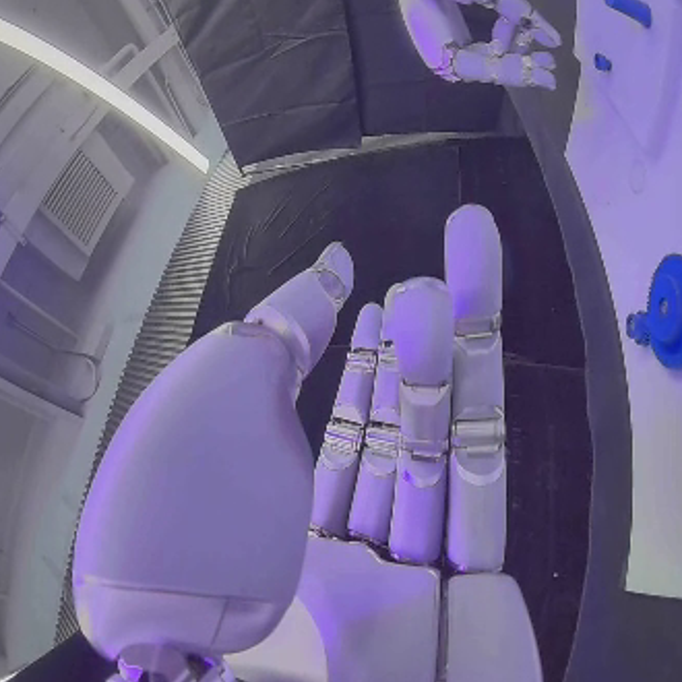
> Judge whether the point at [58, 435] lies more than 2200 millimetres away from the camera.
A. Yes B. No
B
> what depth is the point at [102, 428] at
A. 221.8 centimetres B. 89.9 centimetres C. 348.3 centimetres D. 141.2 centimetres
B
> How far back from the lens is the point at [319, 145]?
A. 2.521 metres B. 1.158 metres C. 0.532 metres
B
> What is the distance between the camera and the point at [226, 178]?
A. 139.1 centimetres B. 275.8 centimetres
A
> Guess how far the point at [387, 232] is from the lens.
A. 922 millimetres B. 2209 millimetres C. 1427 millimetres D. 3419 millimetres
A
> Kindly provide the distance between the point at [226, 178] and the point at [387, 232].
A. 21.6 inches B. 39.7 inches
B
